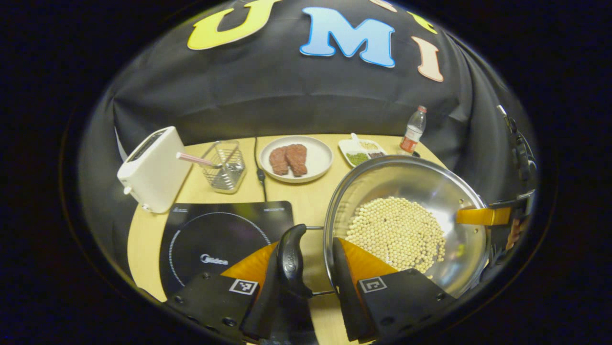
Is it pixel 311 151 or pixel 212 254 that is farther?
pixel 311 151

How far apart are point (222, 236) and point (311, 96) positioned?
52.0cm

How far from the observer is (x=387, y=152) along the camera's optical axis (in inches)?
20.28

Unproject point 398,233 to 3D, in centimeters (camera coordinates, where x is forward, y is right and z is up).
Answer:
(18.4, 14.1, -10.1)

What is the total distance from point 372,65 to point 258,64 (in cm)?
38.7

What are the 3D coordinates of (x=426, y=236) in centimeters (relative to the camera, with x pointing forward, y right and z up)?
(17.0, 19.6, -11.5)

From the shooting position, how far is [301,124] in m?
0.549

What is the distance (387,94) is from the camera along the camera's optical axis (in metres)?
0.453

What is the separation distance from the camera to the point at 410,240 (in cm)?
17.1

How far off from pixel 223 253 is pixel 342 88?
0.605 m

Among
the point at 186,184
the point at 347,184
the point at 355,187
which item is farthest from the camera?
the point at 186,184

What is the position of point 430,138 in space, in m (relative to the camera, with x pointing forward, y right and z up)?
(0.620, 0.698, 0.225)

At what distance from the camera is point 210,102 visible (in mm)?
402

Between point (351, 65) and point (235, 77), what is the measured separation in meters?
0.386

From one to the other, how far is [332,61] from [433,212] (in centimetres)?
54.6

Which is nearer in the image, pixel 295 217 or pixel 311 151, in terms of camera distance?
pixel 295 217

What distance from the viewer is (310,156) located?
0.480 m

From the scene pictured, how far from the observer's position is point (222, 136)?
20.69 inches

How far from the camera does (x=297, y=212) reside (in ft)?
1.059

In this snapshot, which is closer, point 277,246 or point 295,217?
point 277,246

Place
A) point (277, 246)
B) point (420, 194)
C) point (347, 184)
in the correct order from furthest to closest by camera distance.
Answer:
1. point (420, 194)
2. point (347, 184)
3. point (277, 246)

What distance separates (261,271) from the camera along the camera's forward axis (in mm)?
85

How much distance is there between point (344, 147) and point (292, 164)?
0.205 m
